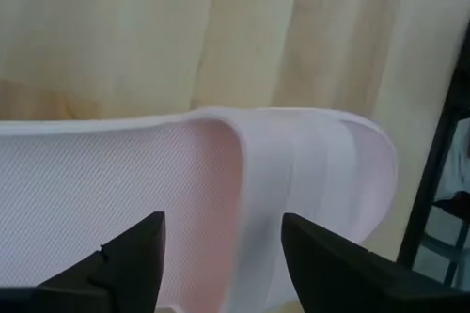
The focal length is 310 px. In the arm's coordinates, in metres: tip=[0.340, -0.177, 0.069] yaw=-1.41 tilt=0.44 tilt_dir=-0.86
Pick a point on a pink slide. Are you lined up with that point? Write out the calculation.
Pink slide: pixel (9, 187)
Going straight down, the gripper lands at: (186, 201)
Error right in the picture ≈ -0.075 m
Error up in the picture ≈ 0.011 m
Picture right, in the arm's axes = (cos(yaw), sin(yaw)) = (cos(-1.41), sin(-1.41)) = (0.160, -0.987)
Picture up, in the arm's axes = (-sin(yaw), cos(yaw)) = (0.987, 0.160)
Move = error right * picture right + error up * picture up = -0.075 * (0.160, -0.987) + 0.011 * (0.987, 0.160) = (-0.001, 0.076) m
New position = tip + move = (0.340, -0.177) + (-0.001, 0.076) = (0.339, -0.101) m
Distance to move = sqrt((-0.001)^2 + 0.076^2) = 0.076 m
Lined up (within 0.02 m)? 0.076 >= 0.02, so no
